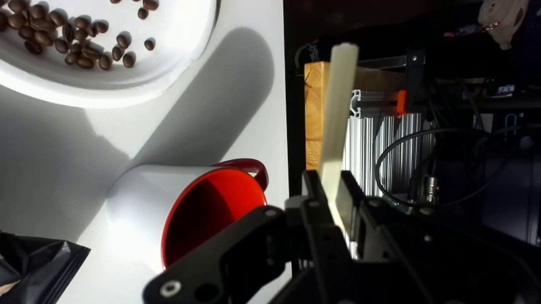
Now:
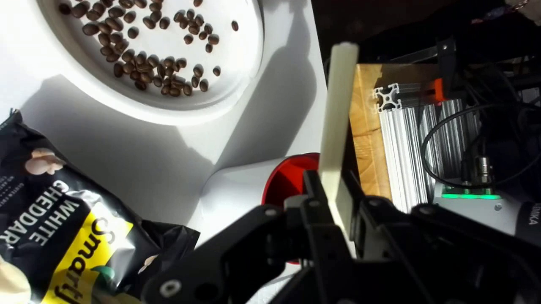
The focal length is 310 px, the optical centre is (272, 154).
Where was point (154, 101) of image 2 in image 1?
[53, 72]
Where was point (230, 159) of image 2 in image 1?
[153, 155]
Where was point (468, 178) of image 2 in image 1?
[415, 196]
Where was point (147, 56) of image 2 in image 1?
[49, 10]
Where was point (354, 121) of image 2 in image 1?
[309, 123]
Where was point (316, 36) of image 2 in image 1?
[282, 20]
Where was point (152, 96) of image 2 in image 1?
[50, 65]
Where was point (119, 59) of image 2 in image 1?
[4, 6]
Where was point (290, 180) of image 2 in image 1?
[219, 190]
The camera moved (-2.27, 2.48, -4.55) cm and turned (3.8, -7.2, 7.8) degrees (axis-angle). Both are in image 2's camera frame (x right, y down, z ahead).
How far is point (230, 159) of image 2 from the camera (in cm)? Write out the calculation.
Same point in image 1: (153, 155)
Lens distortion: small
Without the rotation = (153, 155) rotated by (-3.8, 7.2, -7.8) degrees = (198, 188)
Parallax in x = 198 − 230 = -32 px
Pixels from centre = 198 − 272 = -74 px
Depth = (focal length × move right − pixels from centre × move ahead) / parallax = (310 × (-2.27) − (-74) × (-4.55)) / (-32) = (-703.7 − 336.7) / (-32) = -1040.4 / (-32) = 32.5 cm
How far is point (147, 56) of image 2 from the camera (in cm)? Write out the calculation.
Same point in image 1: (49, 10)
Lens distortion: small
Without the rotation = (49, 10) rotated by (-3.8, 7.2, -7.8) degrees = (94, 70)
Parallax in x = 94 − 147 = -53 px
Pixels from centre = 94 − 272 = -178 px
Depth = (focal length × move right − pixels from centre × move ahead) / parallax = (310 × (-2.27) − (-178) × (-4.55)) / (-53) = (-703.7 − 809.9) / (-53) = -1513.6 / (-53) = 28.6 cm
